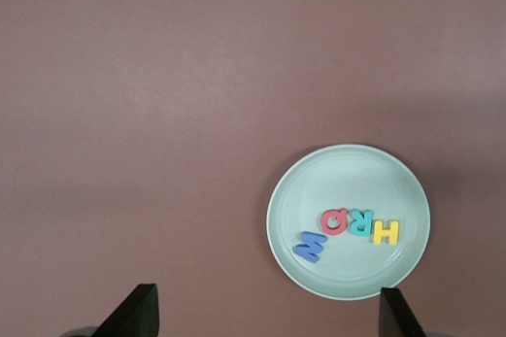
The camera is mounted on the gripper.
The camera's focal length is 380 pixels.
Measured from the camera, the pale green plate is 18.7 inches away.
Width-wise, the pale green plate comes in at 7.8 inches.
